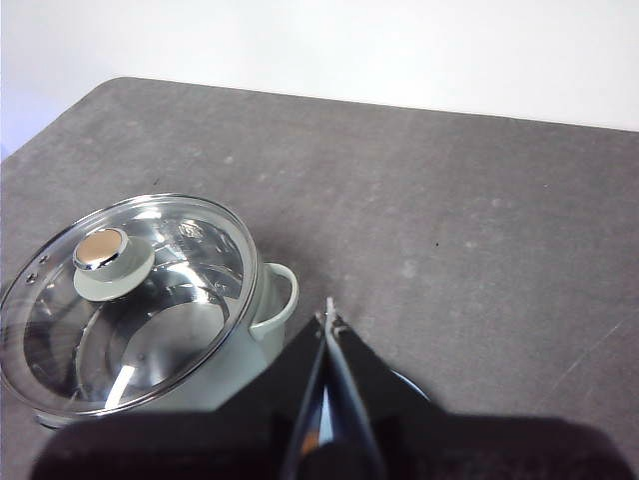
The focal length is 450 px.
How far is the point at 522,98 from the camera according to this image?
699 mm

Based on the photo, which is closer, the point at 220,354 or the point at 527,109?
the point at 220,354

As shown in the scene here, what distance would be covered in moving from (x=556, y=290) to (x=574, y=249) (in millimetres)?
67

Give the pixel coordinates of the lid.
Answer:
(131, 301)

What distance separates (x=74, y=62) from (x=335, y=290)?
87.0cm

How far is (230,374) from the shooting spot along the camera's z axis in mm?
388

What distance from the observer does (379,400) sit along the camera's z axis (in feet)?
0.272

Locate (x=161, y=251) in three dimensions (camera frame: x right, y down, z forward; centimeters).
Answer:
(-18.7, 1.5, 50.8)

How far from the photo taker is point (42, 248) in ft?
1.473

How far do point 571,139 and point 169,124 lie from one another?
67.9 cm

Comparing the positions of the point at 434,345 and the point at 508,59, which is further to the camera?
the point at 508,59

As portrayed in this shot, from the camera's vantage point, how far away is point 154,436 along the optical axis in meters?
0.054

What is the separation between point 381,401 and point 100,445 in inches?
1.87

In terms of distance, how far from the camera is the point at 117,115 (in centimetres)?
88.4

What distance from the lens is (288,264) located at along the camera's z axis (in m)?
0.582

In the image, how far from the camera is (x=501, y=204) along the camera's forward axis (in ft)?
1.973

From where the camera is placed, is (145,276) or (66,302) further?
(66,302)

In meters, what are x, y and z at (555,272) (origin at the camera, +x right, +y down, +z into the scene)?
(0.263, 0.039, 0.522)
